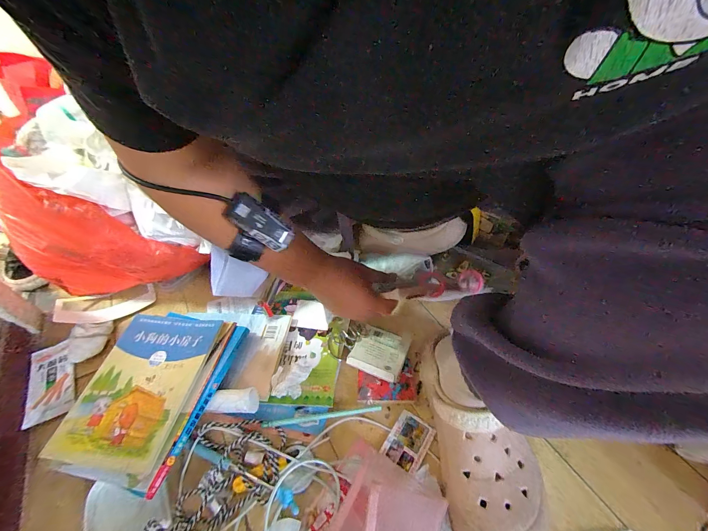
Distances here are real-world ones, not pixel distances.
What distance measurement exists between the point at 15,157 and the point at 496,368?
0.760 metres

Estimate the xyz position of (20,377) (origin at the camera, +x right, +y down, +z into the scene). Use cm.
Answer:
(-51.8, 17.4, 48.4)

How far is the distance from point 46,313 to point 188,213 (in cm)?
51.8

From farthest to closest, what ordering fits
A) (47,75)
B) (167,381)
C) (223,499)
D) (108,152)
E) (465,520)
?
1. (47,75)
2. (108,152)
3. (167,381)
4. (223,499)
5. (465,520)

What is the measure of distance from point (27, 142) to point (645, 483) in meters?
1.074

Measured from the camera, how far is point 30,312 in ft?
1.880

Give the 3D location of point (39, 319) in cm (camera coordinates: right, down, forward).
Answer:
(-58.8, 10.1, 58.3)

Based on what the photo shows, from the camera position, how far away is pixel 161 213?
486mm

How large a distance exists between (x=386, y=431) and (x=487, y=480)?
14.3 cm

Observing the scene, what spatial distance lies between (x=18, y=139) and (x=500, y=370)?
0.806 metres

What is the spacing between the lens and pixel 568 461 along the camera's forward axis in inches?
17.03

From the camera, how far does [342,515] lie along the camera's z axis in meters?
0.373

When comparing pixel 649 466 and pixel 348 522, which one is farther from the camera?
pixel 649 466

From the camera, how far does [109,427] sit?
423 millimetres

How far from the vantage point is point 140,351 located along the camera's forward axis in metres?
0.500

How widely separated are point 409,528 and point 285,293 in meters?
0.393

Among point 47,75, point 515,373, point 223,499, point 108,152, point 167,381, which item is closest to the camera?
point 515,373

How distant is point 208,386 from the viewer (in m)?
0.451

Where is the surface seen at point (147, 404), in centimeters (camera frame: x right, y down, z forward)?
(-29.1, 19.6, 44.0)

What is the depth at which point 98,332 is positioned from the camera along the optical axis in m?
0.556

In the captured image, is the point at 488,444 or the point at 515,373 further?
the point at 488,444

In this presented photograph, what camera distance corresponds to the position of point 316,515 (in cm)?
38.0
